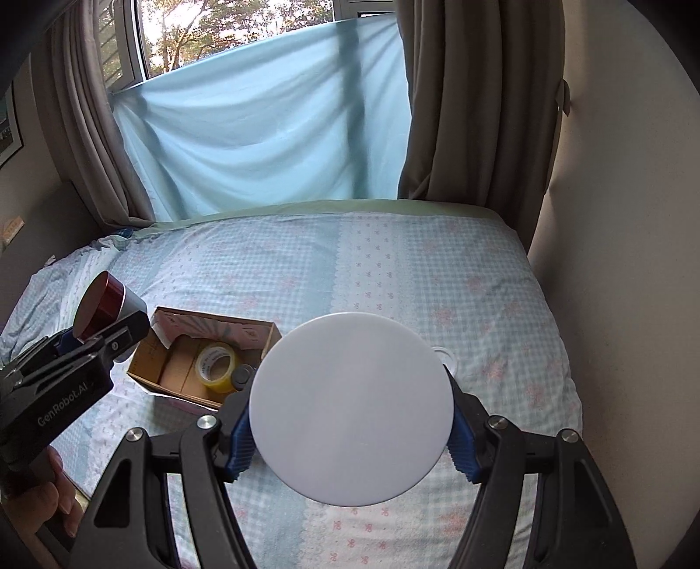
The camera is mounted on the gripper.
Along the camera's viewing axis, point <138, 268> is 75 centimetres out.
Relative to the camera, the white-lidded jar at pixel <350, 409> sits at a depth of 8 centimetres.
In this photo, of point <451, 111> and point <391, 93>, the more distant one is point <391, 93>.
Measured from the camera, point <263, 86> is 69 centimetres away.
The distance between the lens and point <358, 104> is 74 centimetres.
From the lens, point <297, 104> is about 75 centimetres away.
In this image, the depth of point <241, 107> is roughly 74 centimetres.
